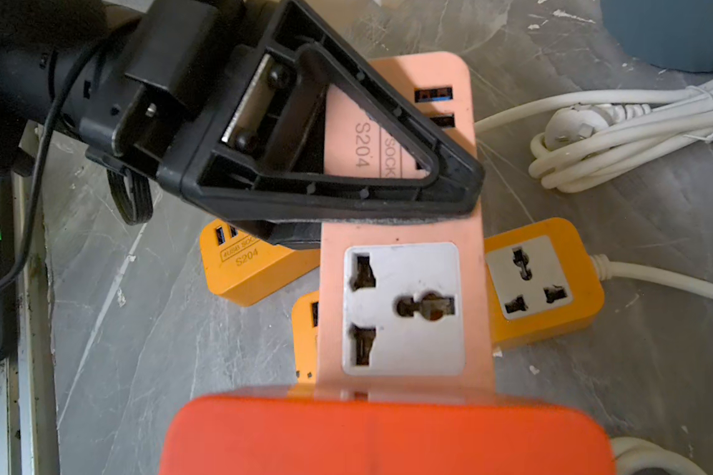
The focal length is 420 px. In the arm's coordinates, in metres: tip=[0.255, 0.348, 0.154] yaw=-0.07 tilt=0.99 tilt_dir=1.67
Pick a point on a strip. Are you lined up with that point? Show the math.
Strip: pixel (403, 306)
Spot straight below the gripper: (377, 429)
Offset right in the image: about 0.005 m
Offset up in the image: about 0.027 m
Image right, in the arm's axes = (cos(yaw), sin(yaw)) = (cos(-0.07), sin(-0.07)) = (0.998, -0.070)
Image up, in the arm's axes = (-sin(yaw), cos(yaw)) = (0.070, 0.998)
Move = offset right * image right + offset up * image up = 0.005 * (0.998, -0.070) + 0.027 * (0.070, 0.998) = (0.007, 0.027) m
New position = tip + move = (0.255, 0.348) + (0.007, 0.027) = (0.262, 0.375) m
Distance to move = sqrt(0.007^2 + 0.027^2) = 0.028 m
Lined up (within 0.02 m)? 0.028 >= 0.02, so no
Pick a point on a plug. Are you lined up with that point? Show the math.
Plug: pixel (574, 126)
Spot straight below the gripper: (377, 429)
Offset right in the image: about 0.090 m
Offset up in the image: about 0.154 m
Image right, in the arm's axes = (cos(yaw), sin(yaw)) = (cos(-0.07), sin(-0.07)) = (0.998, -0.070)
Image up, in the arm's axes = (-sin(yaw), cos(yaw)) = (0.070, 0.998)
Move = offset right * image right + offset up * image up = 0.090 * (0.998, -0.070) + 0.154 * (0.070, 0.998) = (0.101, 0.147) m
New position = tip + move = (0.255, 0.348) + (0.101, 0.147) = (0.356, 0.495) m
Distance to move = sqrt(0.101^2 + 0.147^2) = 0.178 m
Lined up (within 0.02 m)? 0.178 >= 0.02, so no
